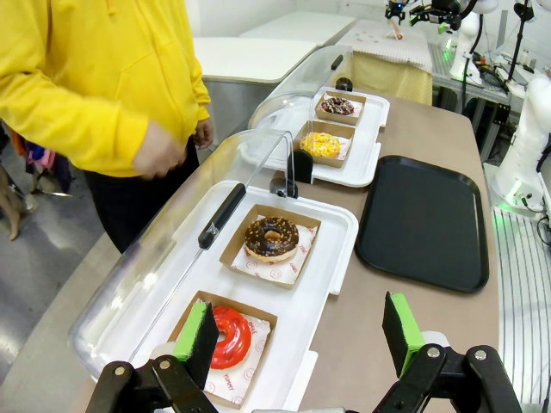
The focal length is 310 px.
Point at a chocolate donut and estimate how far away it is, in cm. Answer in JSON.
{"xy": [272, 236], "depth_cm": 53.0}
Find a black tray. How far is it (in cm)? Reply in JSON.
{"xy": [422, 234], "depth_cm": 55.9}
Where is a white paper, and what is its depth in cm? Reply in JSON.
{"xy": [284, 271], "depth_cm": 50.7}
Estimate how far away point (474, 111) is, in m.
1.37
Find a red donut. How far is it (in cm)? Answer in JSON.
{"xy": [230, 352], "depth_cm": 38.3}
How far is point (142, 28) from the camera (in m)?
0.49
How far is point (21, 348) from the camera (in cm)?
118.3
